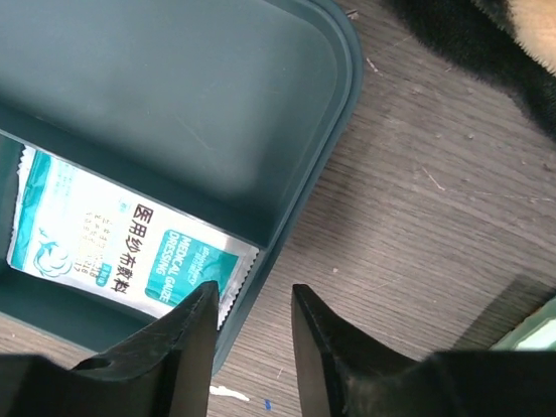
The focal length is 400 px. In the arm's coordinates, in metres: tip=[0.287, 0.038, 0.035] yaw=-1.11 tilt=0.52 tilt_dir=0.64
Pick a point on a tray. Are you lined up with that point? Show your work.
Tray: pixel (210, 106)
Spot straight below the gripper: (255, 285)
Gap right in the picture ≈ -0.019 m
Gap up in the picture ≈ 0.066 m
Picture right, in the arm's axes = (cos(yaw), sin(yaw)) = (cos(-1.11), sin(-1.11)) = (0.445, -0.896)
Picture up, in the arm's axes = (-sin(yaw), cos(yaw)) = (0.896, 0.445)
Move = gap right × picture right + gap up × picture up = -0.019 × (0.445, -0.896) + 0.066 × (0.896, 0.445) = (0.051, 0.046) m
Target = tip + move = (0.287, 0.038) + (0.051, 0.046) = (0.338, 0.084) m
Distance to move = √(0.051² + 0.046²) = 0.069 m
Lined up (within 0.02 m)? 0.069 ≥ 0.02, so no
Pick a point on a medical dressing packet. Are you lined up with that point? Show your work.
Medical dressing packet: pixel (89, 235)
Spot straight below the gripper: (255, 285)
Gap right in the picture ≈ -0.072 m
Gap up in the picture ≈ 0.015 m
Picture right, in the arm's axes = (cos(yaw), sin(yaw)) = (cos(-1.11), sin(-1.11)) = (0.445, -0.896)
Picture up, in the arm's axes = (-sin(yaw), cos(yaw)) = (0.896, 0.445)
Move = gap right × picture right + gap up × picture up = -0.072 × (0.445, -0.896) + 0.015 × (0.896, 0.445) = (-0.019, 0.071) m
Target = tip + move = (0.287, 0.038) + (-0.019, 0.071) = (0.268, 0.109) m
Distance to move = √((-0.019)² + 0.071²) = 0.073 m
Lined up (within 0.02 m)? 0.073 ≥ 0.02, so no
